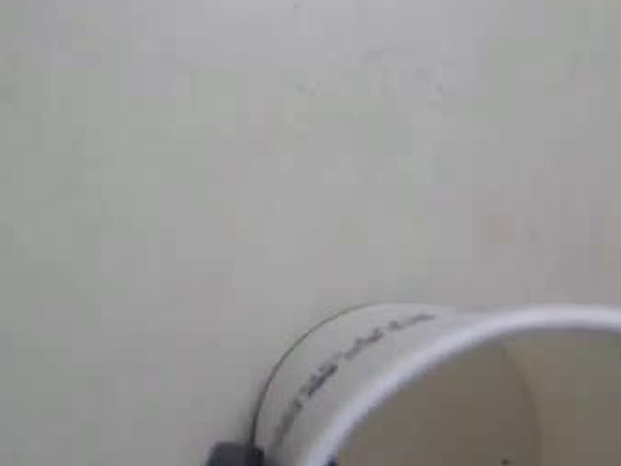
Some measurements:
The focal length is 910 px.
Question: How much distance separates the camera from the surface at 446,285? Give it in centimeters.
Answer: 17.4 cm

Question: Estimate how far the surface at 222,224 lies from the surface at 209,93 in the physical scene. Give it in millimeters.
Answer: 25 mm

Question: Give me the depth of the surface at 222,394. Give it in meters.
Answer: 0.166 m

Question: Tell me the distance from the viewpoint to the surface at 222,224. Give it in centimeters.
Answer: 16.8 cm

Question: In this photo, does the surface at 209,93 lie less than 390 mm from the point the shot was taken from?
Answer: yep

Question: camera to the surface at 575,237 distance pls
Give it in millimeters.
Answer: 179 mm

